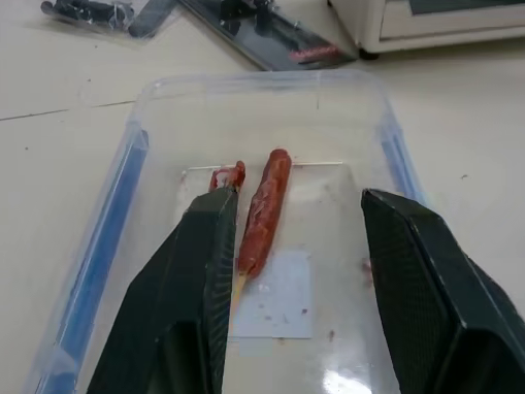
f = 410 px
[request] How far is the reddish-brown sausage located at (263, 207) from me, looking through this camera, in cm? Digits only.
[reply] 22.4
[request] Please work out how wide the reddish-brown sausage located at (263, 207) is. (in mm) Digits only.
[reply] 18
